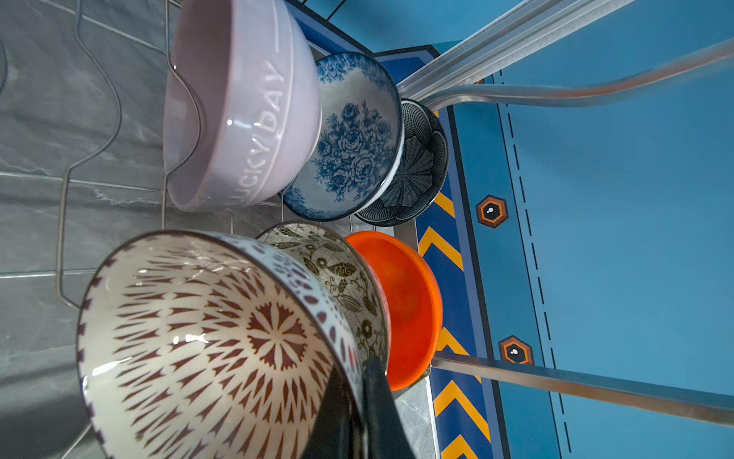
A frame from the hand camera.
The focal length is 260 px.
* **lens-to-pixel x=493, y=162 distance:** 39.1 cm
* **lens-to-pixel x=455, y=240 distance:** 43.4 cm
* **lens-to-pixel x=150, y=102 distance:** 18.5 cm
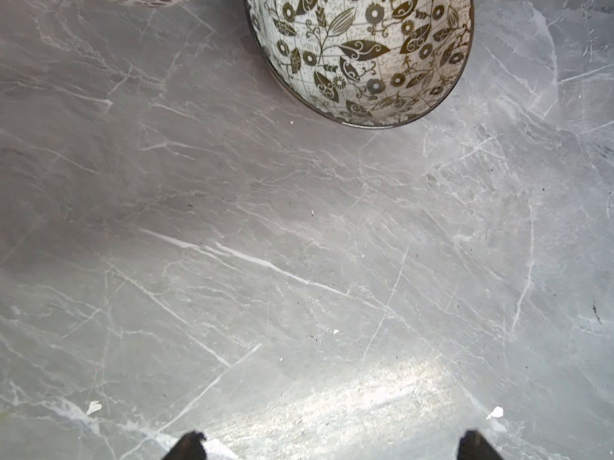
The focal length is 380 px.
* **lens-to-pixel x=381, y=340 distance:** 23.9 cm
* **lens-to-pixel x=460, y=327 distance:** 25.0 cm
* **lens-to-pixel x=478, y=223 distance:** 25.5 cm
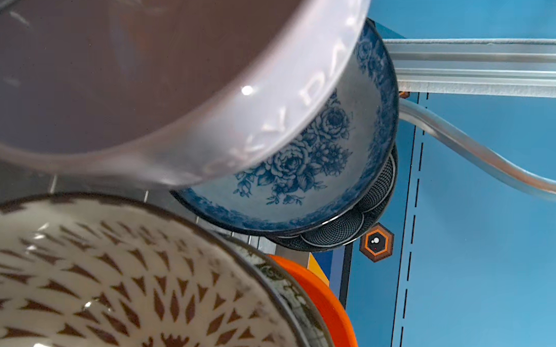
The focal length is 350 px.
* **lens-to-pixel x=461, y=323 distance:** 36.7 cm
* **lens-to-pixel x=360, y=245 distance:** 43.3 cm
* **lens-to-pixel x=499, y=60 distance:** 37.8 cm
